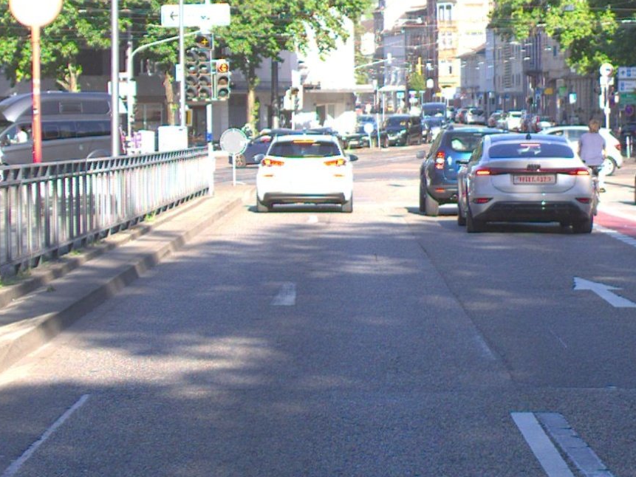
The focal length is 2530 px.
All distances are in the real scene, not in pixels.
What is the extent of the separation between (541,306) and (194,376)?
284 inches

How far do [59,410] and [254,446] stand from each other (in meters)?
1.97

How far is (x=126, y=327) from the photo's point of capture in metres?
20.0

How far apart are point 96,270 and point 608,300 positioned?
5.26 meters

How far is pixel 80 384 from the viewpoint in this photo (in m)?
15.4

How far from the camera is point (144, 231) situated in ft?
108

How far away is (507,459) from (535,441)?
84cm

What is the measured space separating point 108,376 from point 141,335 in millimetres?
3359

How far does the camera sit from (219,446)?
12396 millimetres

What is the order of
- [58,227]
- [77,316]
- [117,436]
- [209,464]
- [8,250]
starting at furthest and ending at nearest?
[58,227]
[8,250]
[77,316]
[117,436]
[209,464]

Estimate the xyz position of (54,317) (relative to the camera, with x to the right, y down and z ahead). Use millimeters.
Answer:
(-1982, 592, 19114)

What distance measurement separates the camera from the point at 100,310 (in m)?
21.0

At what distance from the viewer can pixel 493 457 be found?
39.3 feet

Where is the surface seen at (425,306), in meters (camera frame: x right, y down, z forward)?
(0.96, 0.60, 22.52)

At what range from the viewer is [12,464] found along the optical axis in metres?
11.7

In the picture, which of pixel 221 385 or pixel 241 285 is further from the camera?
pixel 241 285

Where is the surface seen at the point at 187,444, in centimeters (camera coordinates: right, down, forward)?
(-65, 101, 1252)

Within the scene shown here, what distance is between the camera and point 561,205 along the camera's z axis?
37.1m

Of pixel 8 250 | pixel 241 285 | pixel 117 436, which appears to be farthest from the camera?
pixel 241 285

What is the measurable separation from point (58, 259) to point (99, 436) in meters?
11.2

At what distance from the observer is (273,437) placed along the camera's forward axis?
12757 mm

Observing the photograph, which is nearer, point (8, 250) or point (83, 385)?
point (83, 385)

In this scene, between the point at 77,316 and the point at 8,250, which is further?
the point at 8,250
